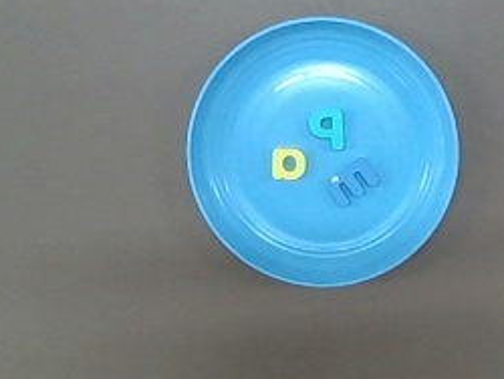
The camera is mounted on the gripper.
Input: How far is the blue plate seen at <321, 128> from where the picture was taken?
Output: About 58.6 cm from the camera.
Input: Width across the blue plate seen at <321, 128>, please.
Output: I'd say 19.7 cm.
